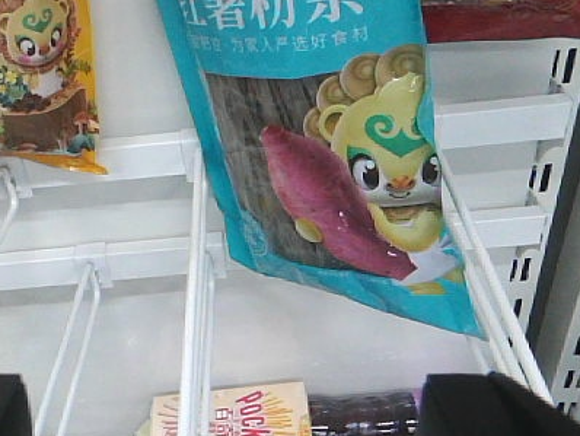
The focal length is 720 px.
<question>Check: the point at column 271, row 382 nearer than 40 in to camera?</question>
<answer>yes</answer>
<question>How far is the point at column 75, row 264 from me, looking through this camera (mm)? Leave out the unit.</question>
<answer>573</answer>
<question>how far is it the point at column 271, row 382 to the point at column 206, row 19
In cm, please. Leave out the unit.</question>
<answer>41.2</answer>
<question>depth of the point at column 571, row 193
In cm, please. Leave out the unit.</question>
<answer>67.1</answer>
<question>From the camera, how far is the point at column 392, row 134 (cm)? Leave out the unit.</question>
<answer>39.2</answer>
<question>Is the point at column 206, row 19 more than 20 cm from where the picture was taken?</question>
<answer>yes</answer>
